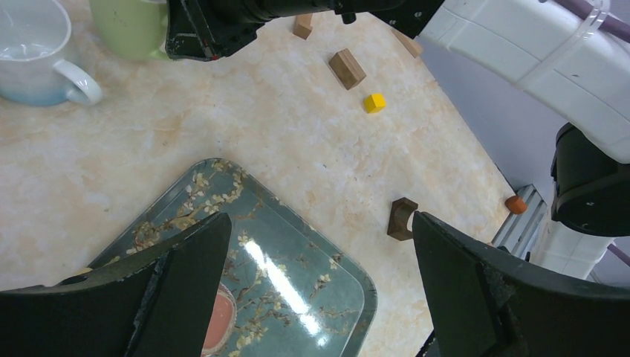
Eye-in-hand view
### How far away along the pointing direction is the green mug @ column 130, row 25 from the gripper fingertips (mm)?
Approx. 244 millimeters.

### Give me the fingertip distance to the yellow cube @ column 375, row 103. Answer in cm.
Approx. 44.4 centimeters.

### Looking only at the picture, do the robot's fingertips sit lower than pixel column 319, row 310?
No.

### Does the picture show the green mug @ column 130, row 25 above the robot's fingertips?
Yes.

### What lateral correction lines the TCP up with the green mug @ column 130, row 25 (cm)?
19.3 centimeters left.

